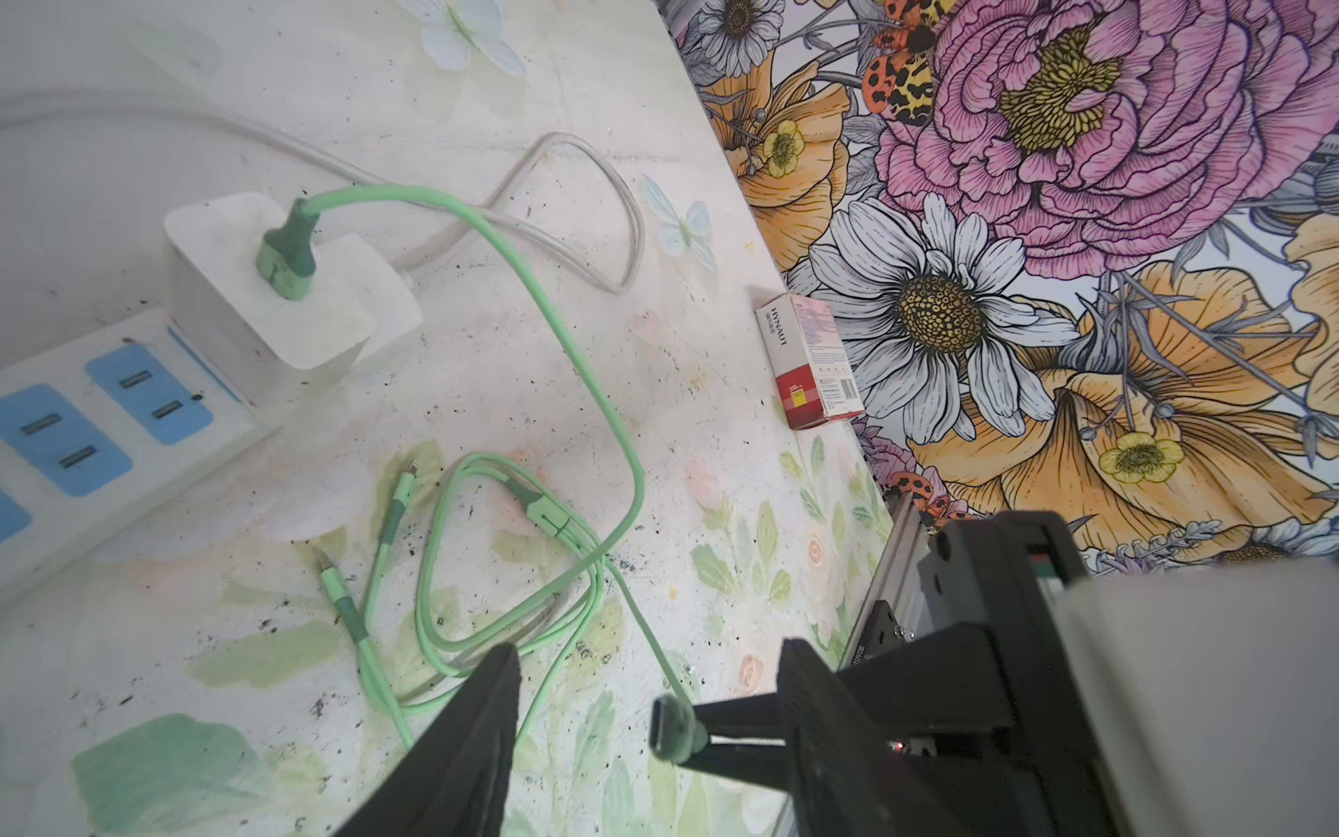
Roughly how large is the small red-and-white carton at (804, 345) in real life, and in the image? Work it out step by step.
True span ≈ 13.3 cm
Endpoints: (788, 293), (828, 421)
Span in the image = sqrt((828 - 788)^2 + (421 - 293)^2) = 134 px
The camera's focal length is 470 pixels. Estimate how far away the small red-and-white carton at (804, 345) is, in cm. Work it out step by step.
Depth = focal length * true span / span in the image = 470 * 13.3 / 134 = 46.6 cm
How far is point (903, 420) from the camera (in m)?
0.653
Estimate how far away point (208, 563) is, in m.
0.178
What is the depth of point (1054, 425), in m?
0.550
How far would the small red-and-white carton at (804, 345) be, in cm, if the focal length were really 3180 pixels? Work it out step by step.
Depth = focal length * true span / span in the image = 3180 * 13.3 / 134 = 315.6 cm
